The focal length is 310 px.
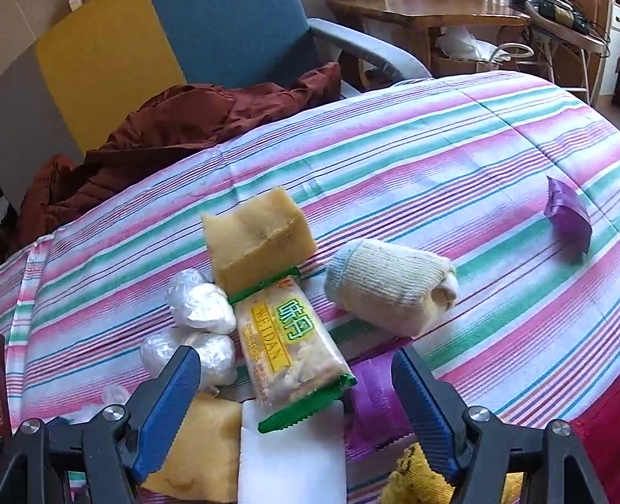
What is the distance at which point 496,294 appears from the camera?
0.639ft

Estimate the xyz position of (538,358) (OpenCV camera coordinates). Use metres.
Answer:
(0.154, 0.069, 0.159)

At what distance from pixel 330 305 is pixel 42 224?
57.7 centimetres

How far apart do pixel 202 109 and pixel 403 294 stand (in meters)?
0.433

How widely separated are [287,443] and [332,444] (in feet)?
0.079

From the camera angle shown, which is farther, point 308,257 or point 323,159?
point 323,159

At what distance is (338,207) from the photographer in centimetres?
27.3

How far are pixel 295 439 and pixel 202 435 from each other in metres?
0.053

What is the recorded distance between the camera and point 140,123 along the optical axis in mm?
439

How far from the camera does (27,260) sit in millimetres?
335

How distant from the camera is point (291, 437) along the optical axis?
0.483 feet

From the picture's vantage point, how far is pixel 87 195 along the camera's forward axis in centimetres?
42.1

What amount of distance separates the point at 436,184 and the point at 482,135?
0.111 meters

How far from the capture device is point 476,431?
0.065 meters

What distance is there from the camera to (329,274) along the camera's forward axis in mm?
197

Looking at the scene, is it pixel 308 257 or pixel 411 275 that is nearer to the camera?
pixel 411 275

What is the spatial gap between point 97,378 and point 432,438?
26.4cm

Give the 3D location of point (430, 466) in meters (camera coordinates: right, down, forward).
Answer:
(0.036, 0.061, 0.070)

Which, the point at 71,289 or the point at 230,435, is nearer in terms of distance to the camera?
the point at 230,435

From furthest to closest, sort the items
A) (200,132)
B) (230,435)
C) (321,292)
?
(200,132) > (321,292) > (230,435)

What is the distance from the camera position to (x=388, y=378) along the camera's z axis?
148mm

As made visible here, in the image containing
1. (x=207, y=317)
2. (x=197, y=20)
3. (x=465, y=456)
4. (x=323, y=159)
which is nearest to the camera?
(x=465, y=456)

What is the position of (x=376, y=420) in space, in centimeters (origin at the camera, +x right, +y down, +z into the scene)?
(3.3, 8.2, 13.6)
